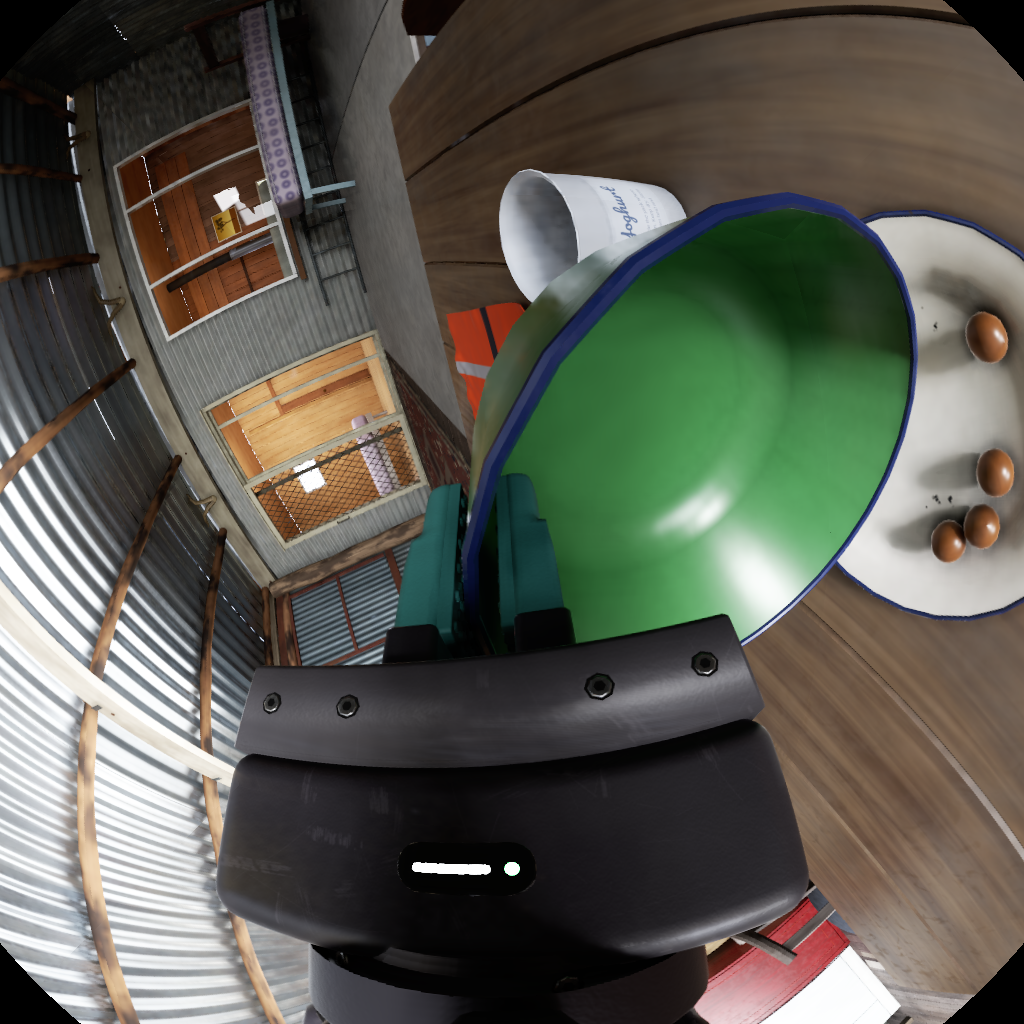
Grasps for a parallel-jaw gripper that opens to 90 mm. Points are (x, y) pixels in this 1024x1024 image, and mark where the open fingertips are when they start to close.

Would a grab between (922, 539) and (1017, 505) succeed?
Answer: Yes

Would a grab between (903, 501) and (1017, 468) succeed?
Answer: No

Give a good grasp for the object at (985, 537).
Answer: [[953, 491], [979, 555]]

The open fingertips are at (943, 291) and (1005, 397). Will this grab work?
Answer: Yes

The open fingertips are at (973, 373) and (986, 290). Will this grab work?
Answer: Yes

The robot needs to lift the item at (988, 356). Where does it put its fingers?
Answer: [[951, 317], [1023, 356]]

